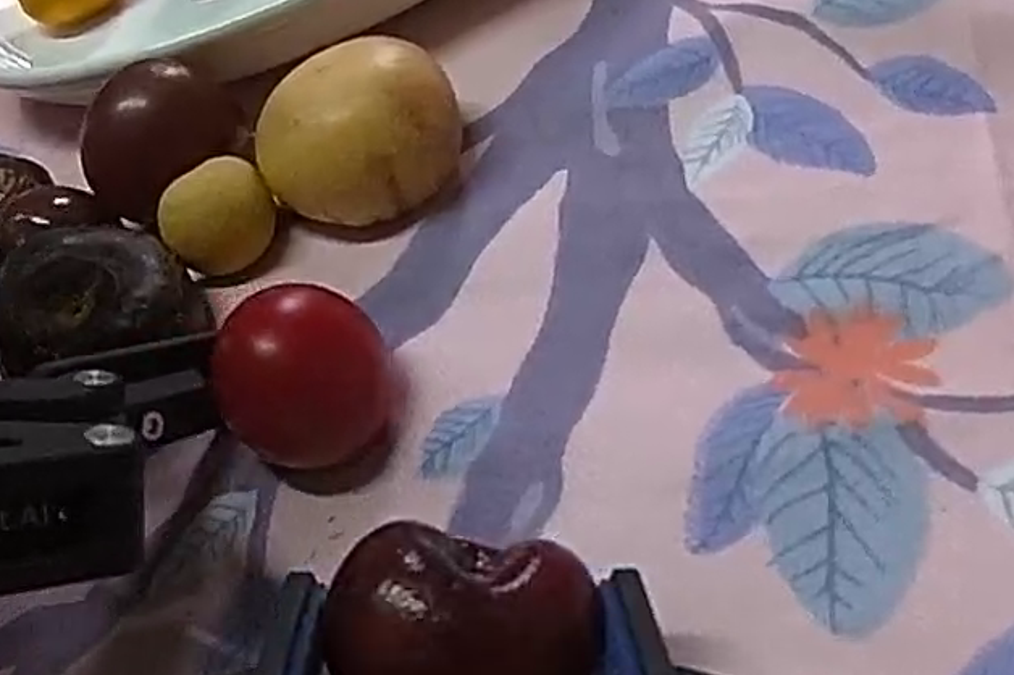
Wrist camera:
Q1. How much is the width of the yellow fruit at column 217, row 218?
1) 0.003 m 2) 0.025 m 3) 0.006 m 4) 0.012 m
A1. 2

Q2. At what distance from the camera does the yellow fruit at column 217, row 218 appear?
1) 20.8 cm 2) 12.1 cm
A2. 1

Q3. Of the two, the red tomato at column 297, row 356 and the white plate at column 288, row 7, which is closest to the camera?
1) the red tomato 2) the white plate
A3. 1

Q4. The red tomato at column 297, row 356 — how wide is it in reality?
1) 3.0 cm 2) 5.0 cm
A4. 1

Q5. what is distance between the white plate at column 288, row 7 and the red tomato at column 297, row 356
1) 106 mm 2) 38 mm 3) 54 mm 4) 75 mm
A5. 1

